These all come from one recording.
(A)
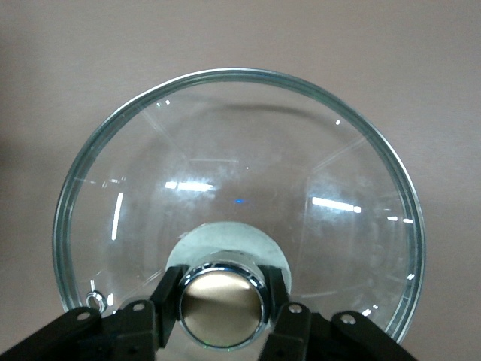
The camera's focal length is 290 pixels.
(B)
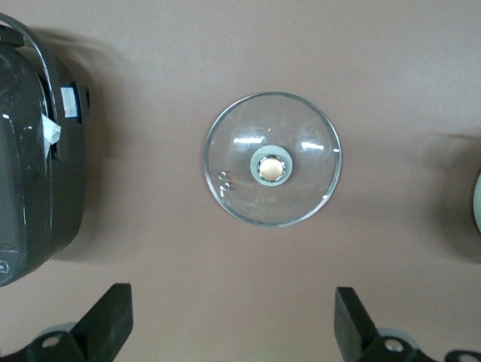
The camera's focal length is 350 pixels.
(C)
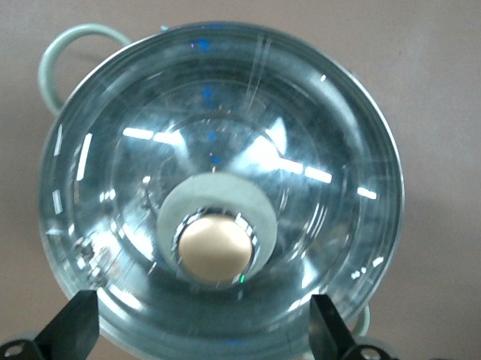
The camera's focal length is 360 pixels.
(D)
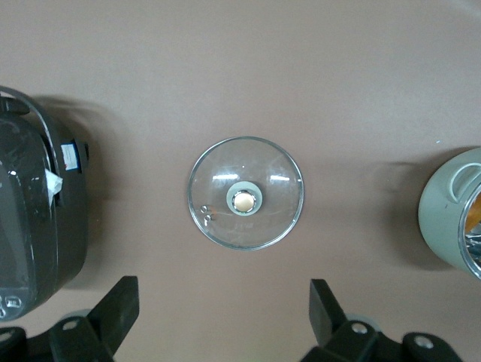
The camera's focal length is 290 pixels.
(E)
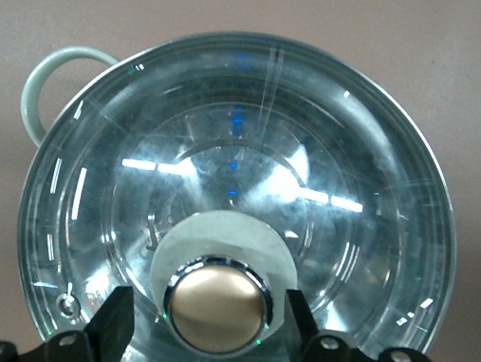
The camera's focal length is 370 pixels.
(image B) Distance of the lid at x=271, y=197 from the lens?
24.7 in.

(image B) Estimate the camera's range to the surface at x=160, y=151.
24.6 in.

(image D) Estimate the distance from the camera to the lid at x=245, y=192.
22.1 in.

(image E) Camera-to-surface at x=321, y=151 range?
10.3 in.

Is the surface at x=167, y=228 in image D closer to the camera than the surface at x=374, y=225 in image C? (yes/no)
No.

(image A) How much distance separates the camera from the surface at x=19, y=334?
10.3 in.

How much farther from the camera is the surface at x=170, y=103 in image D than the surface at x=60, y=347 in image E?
18.8 in.

